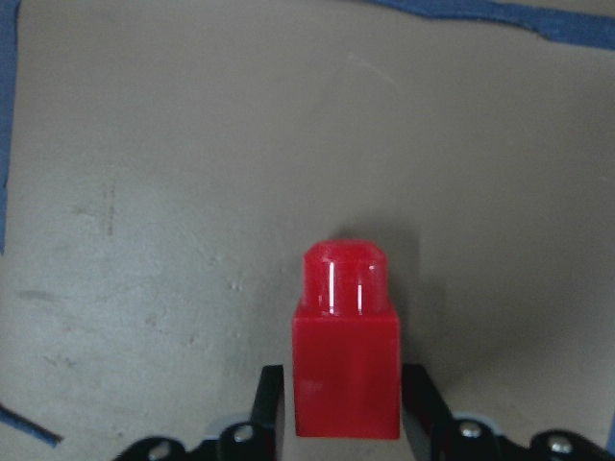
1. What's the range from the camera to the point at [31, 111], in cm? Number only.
15.9
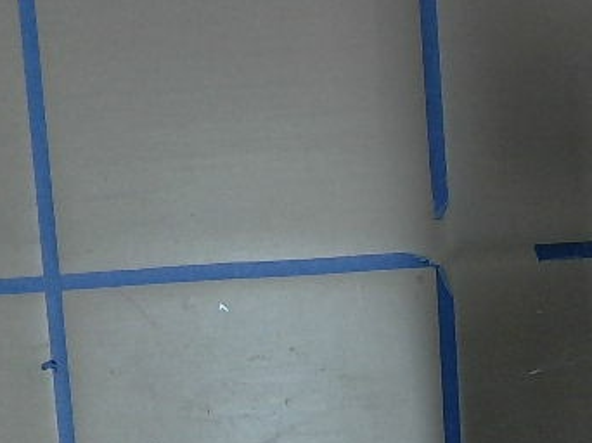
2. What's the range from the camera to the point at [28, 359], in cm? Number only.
52.6
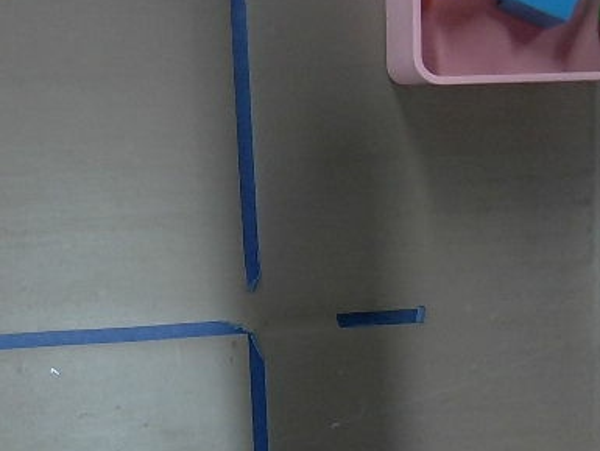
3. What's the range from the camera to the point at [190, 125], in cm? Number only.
47.1
